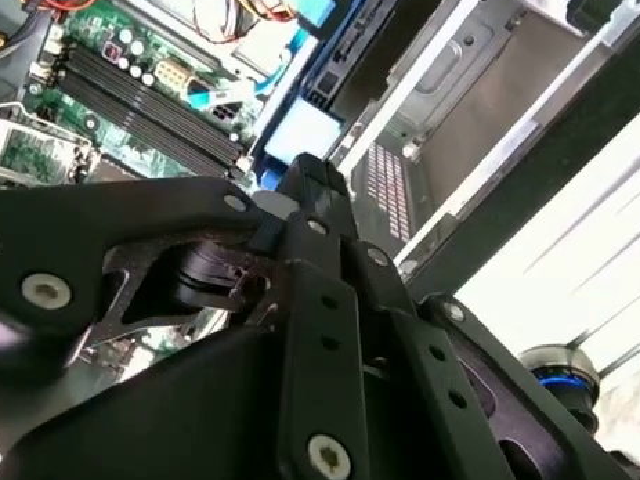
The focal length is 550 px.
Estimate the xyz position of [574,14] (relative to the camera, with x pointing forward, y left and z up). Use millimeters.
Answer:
(178, -81, 72)

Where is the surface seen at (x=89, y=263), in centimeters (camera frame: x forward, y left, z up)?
(7.8, 3.4, -0.3)

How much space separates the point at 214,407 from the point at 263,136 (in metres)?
0.165

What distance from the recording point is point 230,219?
4.29 inches

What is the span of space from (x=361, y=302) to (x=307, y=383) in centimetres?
4.3

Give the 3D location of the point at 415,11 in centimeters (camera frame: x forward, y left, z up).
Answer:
(19.4, -3.3, 8.0)

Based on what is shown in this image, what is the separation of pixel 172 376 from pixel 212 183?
0.053m

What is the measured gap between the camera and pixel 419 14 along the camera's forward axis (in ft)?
0.637

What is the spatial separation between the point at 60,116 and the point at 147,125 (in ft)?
0.218

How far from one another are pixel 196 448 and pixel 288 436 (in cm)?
1.1

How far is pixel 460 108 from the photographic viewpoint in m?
0.345

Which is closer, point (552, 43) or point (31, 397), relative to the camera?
point (31, 397)

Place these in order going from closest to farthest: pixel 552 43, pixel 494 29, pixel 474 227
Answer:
pixel 474 227, pixel 552 43, pixel 494 29

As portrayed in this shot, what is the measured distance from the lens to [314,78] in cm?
20.9

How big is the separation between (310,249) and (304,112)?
109 mm

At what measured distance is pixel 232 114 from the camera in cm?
34.7

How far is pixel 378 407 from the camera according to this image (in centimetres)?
9.0

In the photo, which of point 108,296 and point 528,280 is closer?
point 108,296

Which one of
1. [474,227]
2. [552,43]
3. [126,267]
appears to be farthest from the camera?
[552,43]

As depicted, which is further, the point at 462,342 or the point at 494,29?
the point at 494,29

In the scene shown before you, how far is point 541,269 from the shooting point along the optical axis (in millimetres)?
419

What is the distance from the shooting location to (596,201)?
1.278 feet

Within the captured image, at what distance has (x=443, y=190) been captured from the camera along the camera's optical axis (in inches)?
11.61
